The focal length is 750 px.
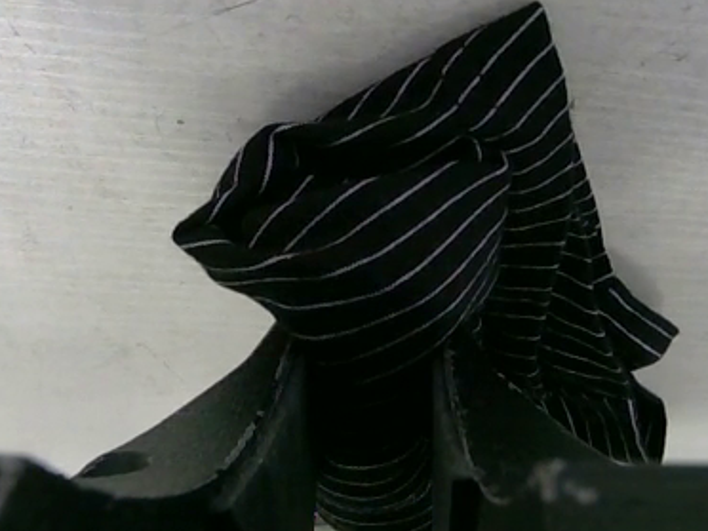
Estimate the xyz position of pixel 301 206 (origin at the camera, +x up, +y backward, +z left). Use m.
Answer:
(0.010, -0.124, 0.008)

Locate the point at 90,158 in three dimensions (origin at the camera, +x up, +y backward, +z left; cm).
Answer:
(2.0, -14.1, 4.9)

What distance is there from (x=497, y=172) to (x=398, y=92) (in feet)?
0.071

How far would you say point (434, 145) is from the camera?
129mm

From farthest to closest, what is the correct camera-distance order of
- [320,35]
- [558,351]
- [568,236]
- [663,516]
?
[558,351]
[568,236]
[320,35]
[663,516]

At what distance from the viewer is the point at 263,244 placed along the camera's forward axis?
126 millimetres

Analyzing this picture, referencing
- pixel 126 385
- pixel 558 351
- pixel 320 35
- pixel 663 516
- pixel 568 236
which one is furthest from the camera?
pixel 126 385

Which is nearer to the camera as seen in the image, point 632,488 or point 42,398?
point 632,488

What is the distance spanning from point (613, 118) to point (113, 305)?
118 mm

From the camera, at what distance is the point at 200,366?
198mm

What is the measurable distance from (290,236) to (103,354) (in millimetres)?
91

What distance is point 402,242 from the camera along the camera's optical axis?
12.2 centimetres

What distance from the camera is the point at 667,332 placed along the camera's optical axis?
179 millimetres

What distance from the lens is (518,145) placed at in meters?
0.132

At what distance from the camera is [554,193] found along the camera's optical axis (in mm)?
141

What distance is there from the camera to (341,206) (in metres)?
0.123

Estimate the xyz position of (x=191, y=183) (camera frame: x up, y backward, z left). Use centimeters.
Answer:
(1.6, -14.7, 3.1)

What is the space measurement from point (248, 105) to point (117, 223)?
42 mm

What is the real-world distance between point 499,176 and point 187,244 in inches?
2.18

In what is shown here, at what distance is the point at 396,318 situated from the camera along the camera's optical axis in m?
0.124

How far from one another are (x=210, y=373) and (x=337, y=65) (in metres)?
0.104

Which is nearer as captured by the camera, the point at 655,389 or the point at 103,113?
the point at 103,113

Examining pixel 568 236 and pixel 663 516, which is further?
pixel 568 236
